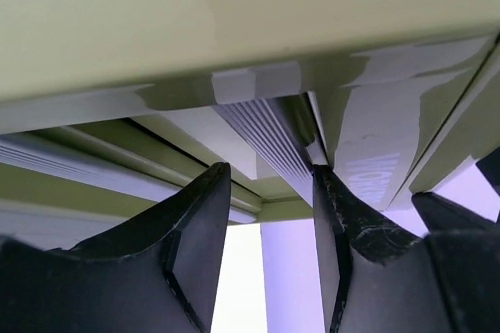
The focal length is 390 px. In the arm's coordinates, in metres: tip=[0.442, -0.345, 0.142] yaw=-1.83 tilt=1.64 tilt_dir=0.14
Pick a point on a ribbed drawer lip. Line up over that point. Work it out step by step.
Ribbed drawer lip: pixel (267, 139)
Going straight down, the gripper lands at: (270, 171)
Offset right in the picture ~ -0.029 m
Offset up in the picture ~ -0.027 m, after correcting for the viewing angle (in raw pixels, the point is above the landing spot)
Picture right, in the arm's axes = (cos(yaw), sin(yaw)) = (cos(-1.83), sin(-1.83)) = (-0.256, -0.967)
Picture up, in the arm's axes = (-sin(yaw), cos(yaw)) = (0.967, -0.256)
Move = offset right * picture right + offset up * picture up = -0.029 * (-0.256, -0.967) + (-0.027) * (0.967, -0.256) = (-0.019, 0.035) m
Goal = tip + move = (0.442, -0.345) + (-0.019, 0.035) = (0.423, -0.310) m
Length of the move = sqrt((-0.019)**2 + 0.035**2) = 0.040 m
Already lined up (within 0.02 m)? 0.040 >= 0.02, so no
